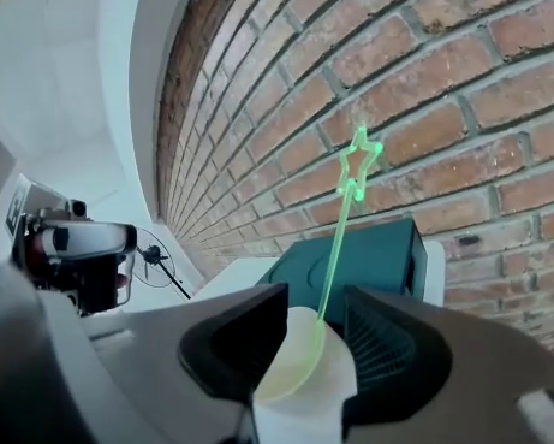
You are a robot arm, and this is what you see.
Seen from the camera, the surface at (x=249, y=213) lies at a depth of 54 cm.
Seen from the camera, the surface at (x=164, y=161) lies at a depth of 94 cm.
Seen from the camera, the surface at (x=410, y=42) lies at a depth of 10 cm.
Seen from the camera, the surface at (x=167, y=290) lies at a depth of 239 cm.
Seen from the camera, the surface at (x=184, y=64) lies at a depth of 38 cm.
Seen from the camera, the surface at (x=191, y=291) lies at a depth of 244 cm.
